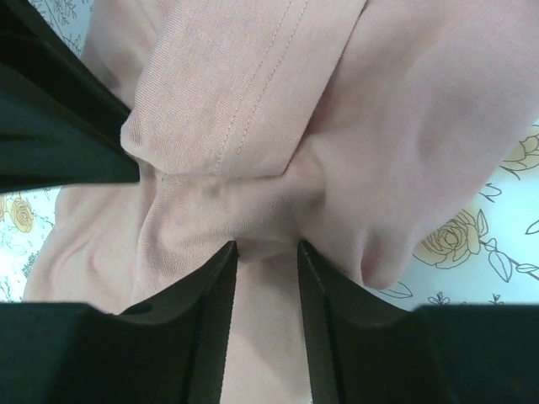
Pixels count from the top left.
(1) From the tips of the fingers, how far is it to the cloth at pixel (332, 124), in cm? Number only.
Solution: 6
